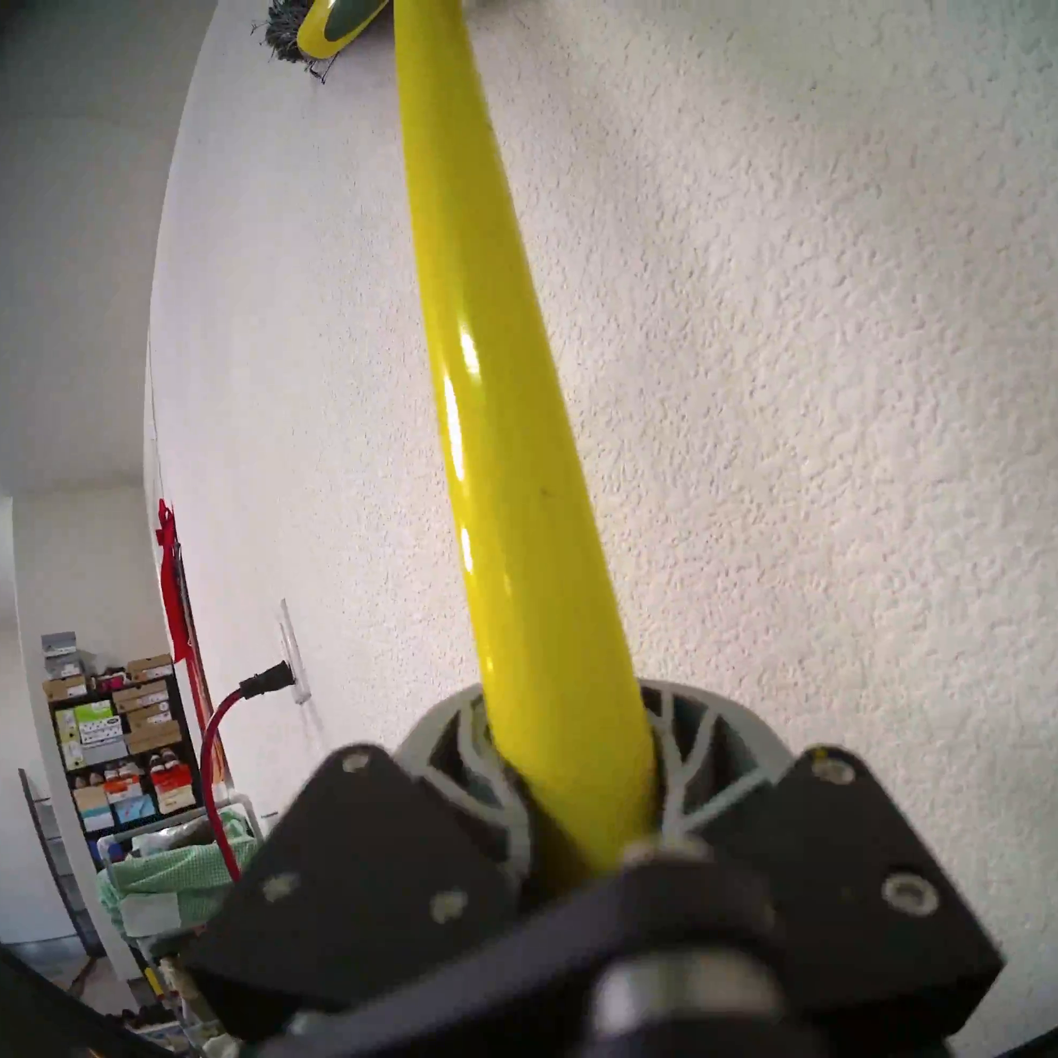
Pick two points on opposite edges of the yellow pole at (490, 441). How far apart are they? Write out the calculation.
Physical span ≈ 2.4 cm
Edges: (444, 454), (568, 422)
Span in pixels = √((568 − 444)² + (454 − 422)²) = 128 px
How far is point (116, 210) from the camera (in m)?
1.573
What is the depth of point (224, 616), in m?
0.924
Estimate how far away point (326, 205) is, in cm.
38.9
